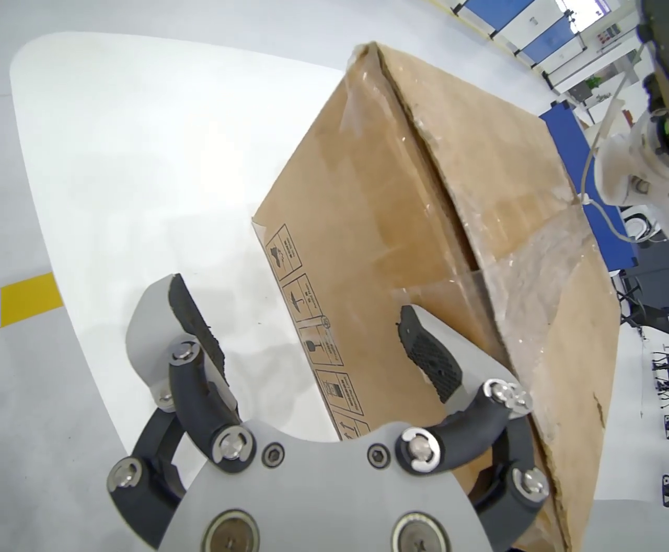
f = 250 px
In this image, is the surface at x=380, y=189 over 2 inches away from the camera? Yep.
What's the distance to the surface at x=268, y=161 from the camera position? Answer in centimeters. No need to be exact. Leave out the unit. 25
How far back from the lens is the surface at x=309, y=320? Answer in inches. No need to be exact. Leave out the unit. 8
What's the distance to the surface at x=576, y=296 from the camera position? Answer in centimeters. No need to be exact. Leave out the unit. 17
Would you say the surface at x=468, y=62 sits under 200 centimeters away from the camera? Nope.
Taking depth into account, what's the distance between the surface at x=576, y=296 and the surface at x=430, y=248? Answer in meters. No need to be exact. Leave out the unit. 0.16
